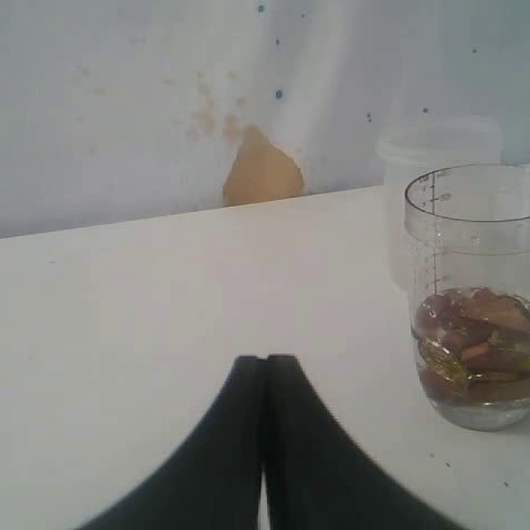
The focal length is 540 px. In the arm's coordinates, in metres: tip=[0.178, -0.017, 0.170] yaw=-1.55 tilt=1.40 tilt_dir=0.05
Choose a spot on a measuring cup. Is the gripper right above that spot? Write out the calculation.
Measuring cup: pixel (487, 293)
Spot straight below the gripper: below the image
Gap right in the image ~ 0.109 m
Gap up in the image ~ 0.151 m
Image right, in the arm's axes = (cos(yaw), sin(yaw)) = (cos(-1.55), sin(-1.55)) = (0.021, -1.000)
Image up, in the arm's axes = (-sin(yaw), cos(yaw)) = (1.000, 0.021)
Move = gap right * image right + gap up * image up = 0.109 * (0.021, -1.000) + 0.151 * (1.000, 0.021) = (0.153, -0.106) m
Target = tip + move = (0.178, -0.017) + (0.153, -0.106) = (0.331, -0.123) m
Distance to move = sqrt(0.153**2 + (-0.106)**2) = 0.186 m
Lined up (within 0.02 m)? 0.186 >= 0.02, so no
